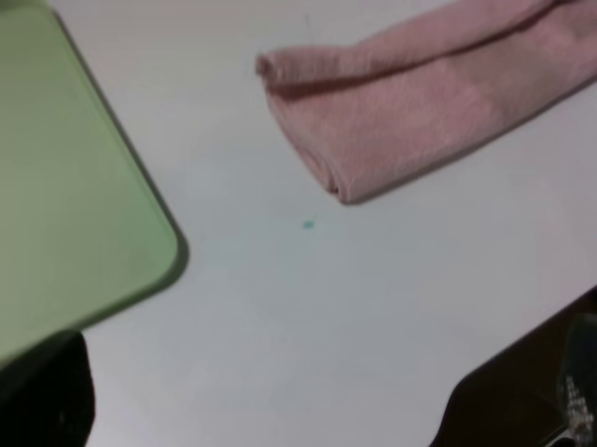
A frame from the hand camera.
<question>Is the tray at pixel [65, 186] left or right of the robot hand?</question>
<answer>left</answer>
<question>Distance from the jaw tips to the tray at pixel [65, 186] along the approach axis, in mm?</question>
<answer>334</answer>
